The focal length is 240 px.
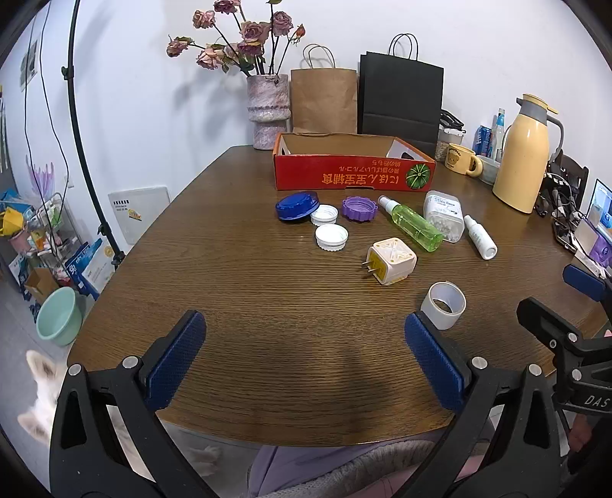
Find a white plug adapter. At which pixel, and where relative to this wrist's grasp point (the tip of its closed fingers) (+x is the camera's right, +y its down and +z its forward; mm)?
[390,261], offset (89, -16, 103)

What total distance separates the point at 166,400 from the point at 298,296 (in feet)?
0.605

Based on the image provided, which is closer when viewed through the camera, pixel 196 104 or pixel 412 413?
pixel 412 413

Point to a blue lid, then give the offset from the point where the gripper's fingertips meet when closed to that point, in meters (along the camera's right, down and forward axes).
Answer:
(297, 206), offset (-0.010, -0.086, 0.200)

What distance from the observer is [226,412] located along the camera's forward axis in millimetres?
140

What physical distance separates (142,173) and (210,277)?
2.978 ft

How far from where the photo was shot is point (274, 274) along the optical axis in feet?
0.865

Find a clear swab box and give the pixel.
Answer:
(444, 215)

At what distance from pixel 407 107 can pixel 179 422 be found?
0.811 meters

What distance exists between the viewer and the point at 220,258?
11.18 inches

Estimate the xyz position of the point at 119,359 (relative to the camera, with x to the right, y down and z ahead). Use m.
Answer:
(-0.186, 0.117, 0.159)

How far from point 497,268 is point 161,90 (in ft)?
3.563

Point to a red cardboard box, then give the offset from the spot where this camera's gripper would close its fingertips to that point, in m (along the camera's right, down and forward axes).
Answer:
(354, 172), offset (0.093, -0.165, 0.289)

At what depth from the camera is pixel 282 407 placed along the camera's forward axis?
148 millimetres

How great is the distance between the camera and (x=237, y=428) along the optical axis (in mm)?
130

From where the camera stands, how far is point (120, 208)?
36.55 inches

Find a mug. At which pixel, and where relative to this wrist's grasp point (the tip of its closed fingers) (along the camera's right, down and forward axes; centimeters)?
[461, 159], offset (47.7, -28.8, 43.8)

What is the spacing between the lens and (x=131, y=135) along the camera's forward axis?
2.359ft

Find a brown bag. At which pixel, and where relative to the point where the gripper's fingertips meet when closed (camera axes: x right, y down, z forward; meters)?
[324, 100], offset (0.060, -0.467, 0.490)

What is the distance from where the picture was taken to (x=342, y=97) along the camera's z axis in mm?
610

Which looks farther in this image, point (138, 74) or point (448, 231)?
point (138, 74)

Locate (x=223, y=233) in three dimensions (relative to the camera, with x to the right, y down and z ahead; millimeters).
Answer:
(-117, -14, 327)

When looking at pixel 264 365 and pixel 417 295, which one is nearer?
pixel 264 365
